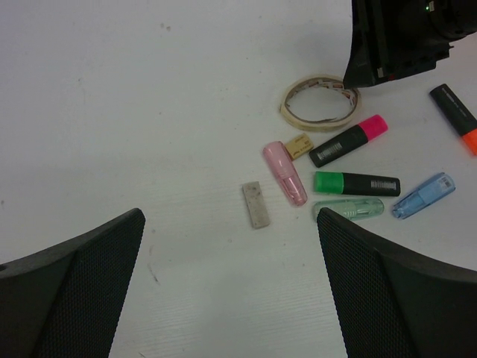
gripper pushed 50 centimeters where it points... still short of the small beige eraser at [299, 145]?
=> nope
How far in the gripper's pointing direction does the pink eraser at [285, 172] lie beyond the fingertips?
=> 16.4 centimeters
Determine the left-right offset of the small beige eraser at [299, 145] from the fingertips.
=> right: 8.1 centimeters
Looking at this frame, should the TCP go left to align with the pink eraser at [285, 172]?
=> nope
